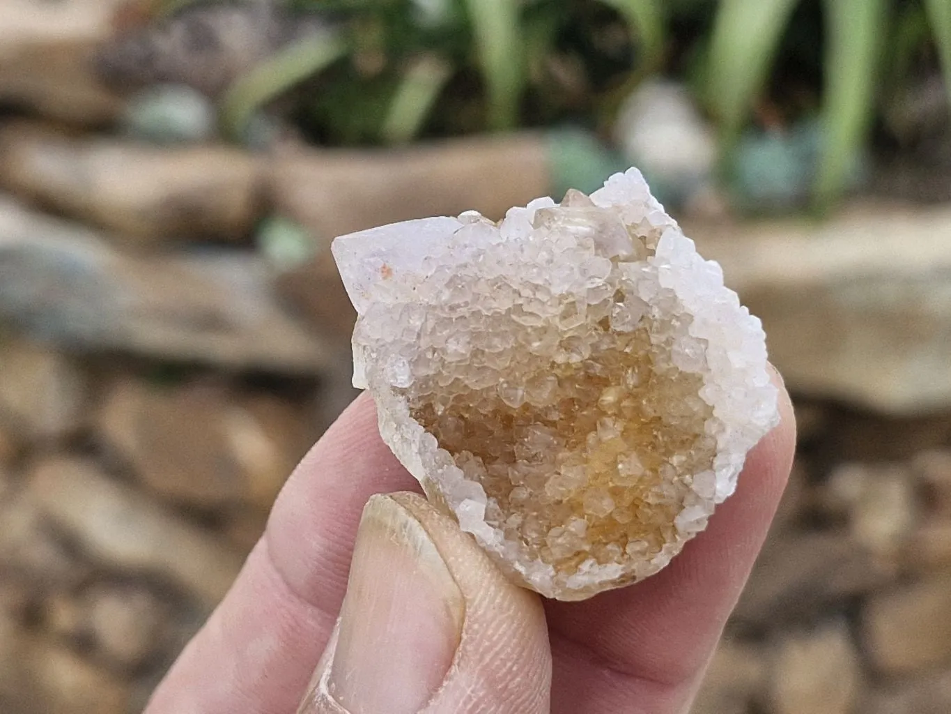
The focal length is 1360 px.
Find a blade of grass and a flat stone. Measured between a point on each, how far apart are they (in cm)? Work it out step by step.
Blade of grass: pixel (276, 78), depth: about 87.6 cm
Flat stone: pixel (132, 528), depth: about 91.0 cm
Gap in the image plane: about 31.1 cm
Depth gap = 91.0 - 87.6 = 3.4 cm
Straight-line distance = sqrt(gap in the image plane^2 + depth gap^2) = sqrt(31.1^2 + 3.4^2) = 31.3 cm
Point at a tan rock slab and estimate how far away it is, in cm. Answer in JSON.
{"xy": [391, 200], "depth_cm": 81.1}
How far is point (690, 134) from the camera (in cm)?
83.2
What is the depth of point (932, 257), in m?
0.746
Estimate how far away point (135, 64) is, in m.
0.896
